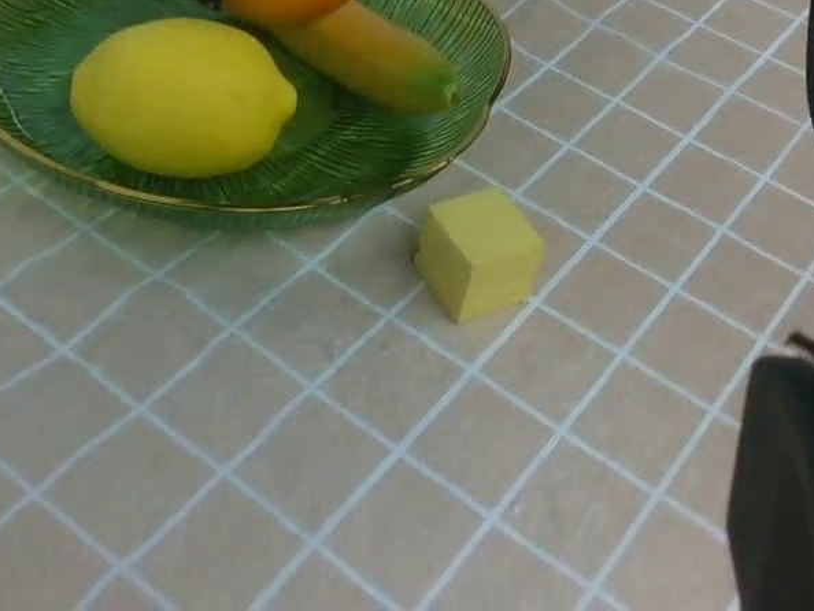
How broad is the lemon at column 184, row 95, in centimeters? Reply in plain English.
The real-world width of the lemon at column 184, row 95 is close to 6 cm.

